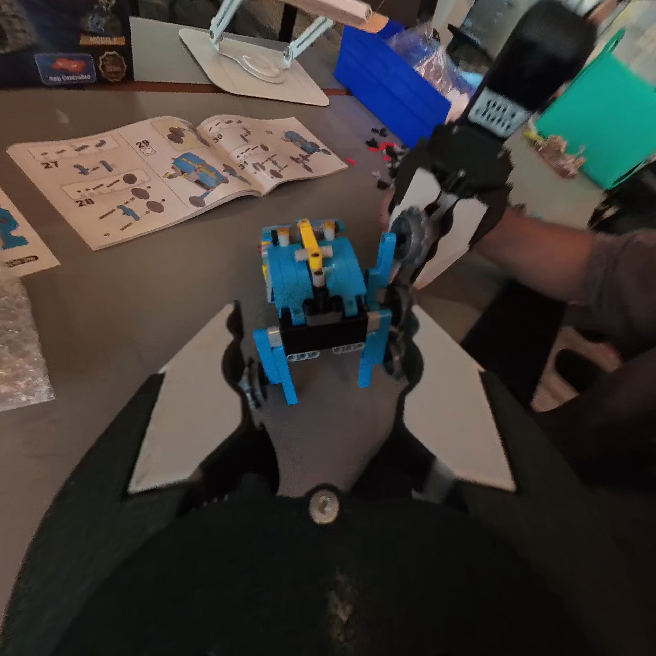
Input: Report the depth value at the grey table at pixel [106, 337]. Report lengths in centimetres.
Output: 20.4 cm
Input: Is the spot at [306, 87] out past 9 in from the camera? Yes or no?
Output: Yes
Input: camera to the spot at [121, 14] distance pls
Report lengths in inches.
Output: 11.4 in
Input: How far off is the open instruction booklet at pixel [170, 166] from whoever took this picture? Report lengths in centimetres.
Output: 28.9 cm
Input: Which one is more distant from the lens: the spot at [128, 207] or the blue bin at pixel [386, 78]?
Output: The blue bin at pixel [386, 78]
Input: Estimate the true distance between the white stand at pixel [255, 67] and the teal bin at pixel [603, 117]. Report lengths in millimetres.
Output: 1305 mm
